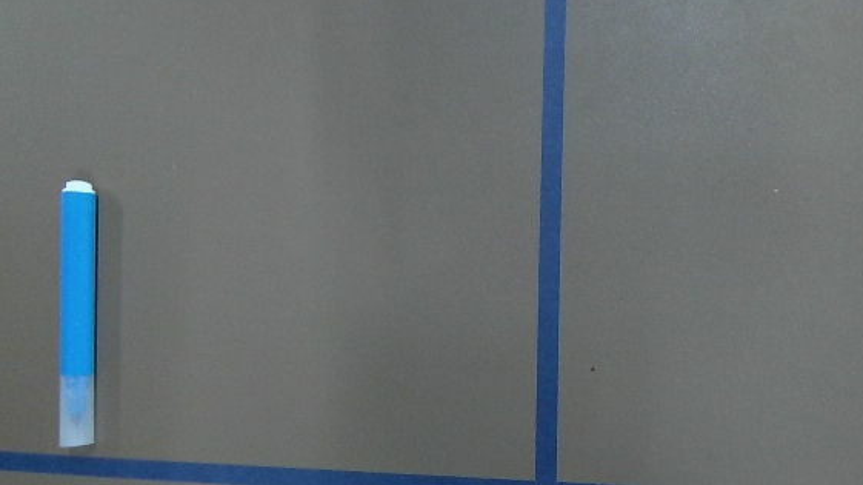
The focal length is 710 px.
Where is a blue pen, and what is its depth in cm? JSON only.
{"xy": [80, 317], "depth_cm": 35.8}
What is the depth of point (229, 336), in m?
0.356
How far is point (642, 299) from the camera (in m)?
0.328
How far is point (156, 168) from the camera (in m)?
0.367
